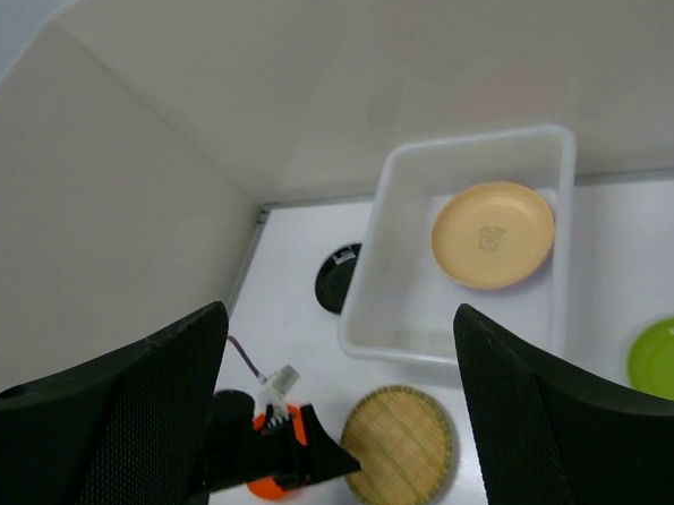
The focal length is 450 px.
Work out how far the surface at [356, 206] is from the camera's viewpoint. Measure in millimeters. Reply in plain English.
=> The camera is separated from the surface at [356, 206] by 956 mm.
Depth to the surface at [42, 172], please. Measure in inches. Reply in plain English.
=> Relative to the camera, the surface at [42, 172] sits at a depth of 29.1 in.
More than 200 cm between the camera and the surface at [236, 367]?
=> No
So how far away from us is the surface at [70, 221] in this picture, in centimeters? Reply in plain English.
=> From where the picture was taken, the surface at [70, 221] is about 77.4 cm away.
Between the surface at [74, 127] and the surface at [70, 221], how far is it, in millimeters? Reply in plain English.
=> The distance separating the surface at [70, 221] and the surface at [74, 127] is roughly 162 mm.
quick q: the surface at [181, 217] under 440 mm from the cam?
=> No
